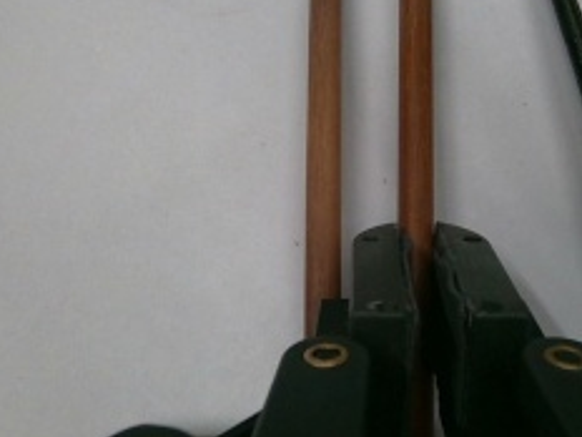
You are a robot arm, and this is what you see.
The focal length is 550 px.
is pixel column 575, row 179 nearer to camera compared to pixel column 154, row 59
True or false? True
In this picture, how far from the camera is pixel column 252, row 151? Its depth is about 0.124 m.
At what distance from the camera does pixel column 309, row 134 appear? I'd estimate 0.119 m.
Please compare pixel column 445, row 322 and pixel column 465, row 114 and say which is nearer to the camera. It's pixel column 445, row 322.
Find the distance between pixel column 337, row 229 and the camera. 0.095 m.
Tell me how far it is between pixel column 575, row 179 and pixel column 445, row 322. Close to 0.055 m.
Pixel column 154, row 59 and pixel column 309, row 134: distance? I'd say 0.046 m.
